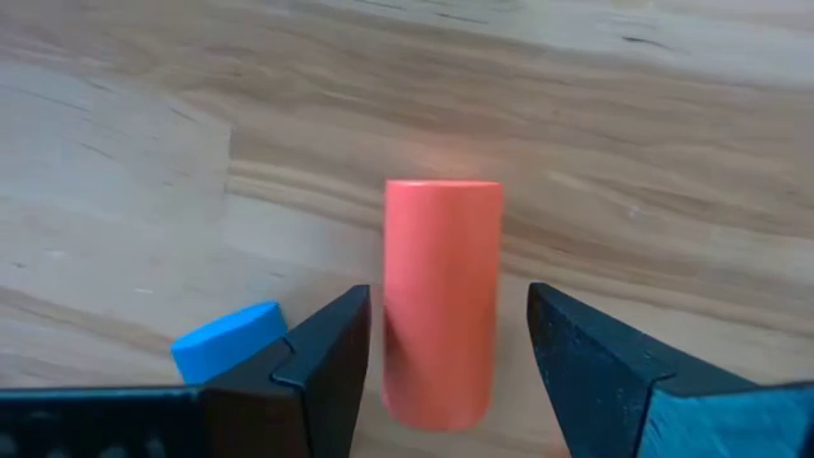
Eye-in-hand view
For the blue block at pixel (x=229, y=342) to have a larger x coordinate than the red-orange cylinder block at pixel (x=443, y=275), which way must the x-axis increase across the image: left or right?
A. right B. left
B.
Is this statement true or false: the blue block at pixel (x=229, y=342) is not to the left of the red-orange cylinder block at pixel (x=443, y=275)?
A. true B. false
B.
